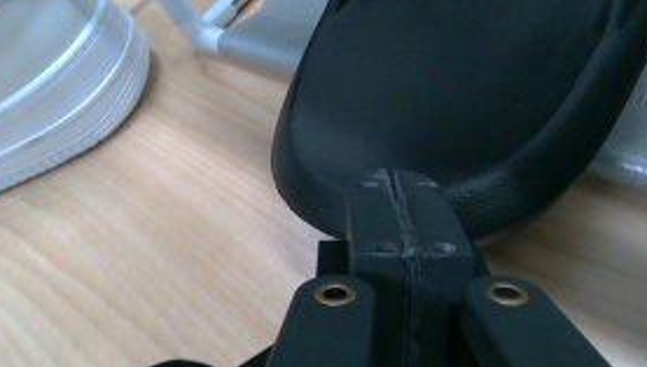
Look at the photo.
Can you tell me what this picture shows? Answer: A black gripper is up against a smooth, curved black object on a light wooden surface, with pale translucent items around it.
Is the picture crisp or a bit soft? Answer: A bit soft and blurry
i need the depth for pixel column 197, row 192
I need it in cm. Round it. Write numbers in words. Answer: Nineteen centimetres.
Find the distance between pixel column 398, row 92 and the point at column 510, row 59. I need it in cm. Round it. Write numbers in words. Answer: Three centimetres.
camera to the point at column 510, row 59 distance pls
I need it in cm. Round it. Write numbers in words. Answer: Eleven centimetres.
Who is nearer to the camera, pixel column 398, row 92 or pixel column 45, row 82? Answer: Pixel column 398, row 92.
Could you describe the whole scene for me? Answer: A dark gripper with two brass-coloured ringed holes reaches in from the bottom edge towards a black object with a rounded, raised rim. They are over a light wood-grain surface. A whitish translucent item with a ridged edge sits at the upper left, and more pale grey items are partly visible behind the black object.
